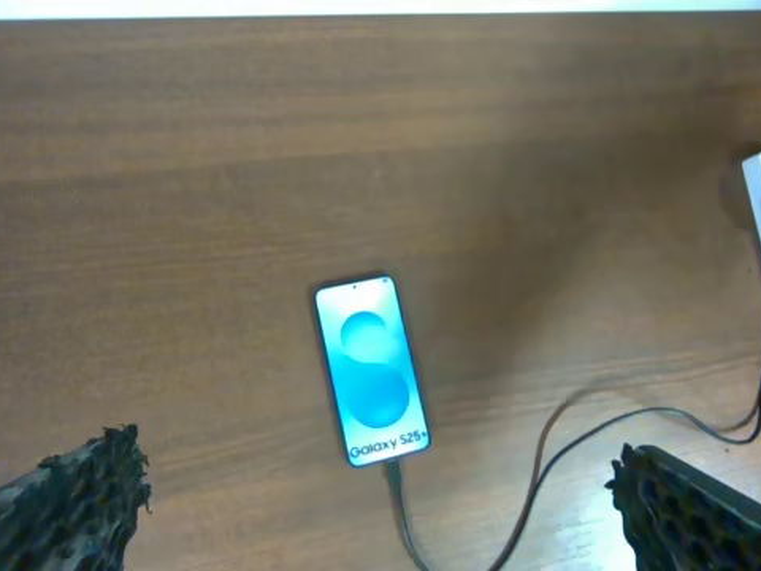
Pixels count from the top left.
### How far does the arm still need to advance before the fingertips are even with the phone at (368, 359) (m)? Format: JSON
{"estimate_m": 0.31}

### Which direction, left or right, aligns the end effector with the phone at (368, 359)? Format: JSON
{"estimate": "left"}

